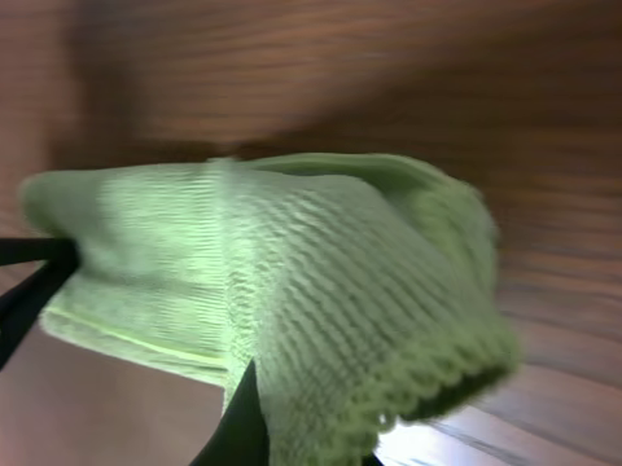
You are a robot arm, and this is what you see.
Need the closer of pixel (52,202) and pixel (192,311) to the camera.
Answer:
pixel (192,311)
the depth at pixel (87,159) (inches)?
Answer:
9.0
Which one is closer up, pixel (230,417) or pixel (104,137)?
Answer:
pixel (230,417)
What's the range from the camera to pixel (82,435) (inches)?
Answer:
10.9
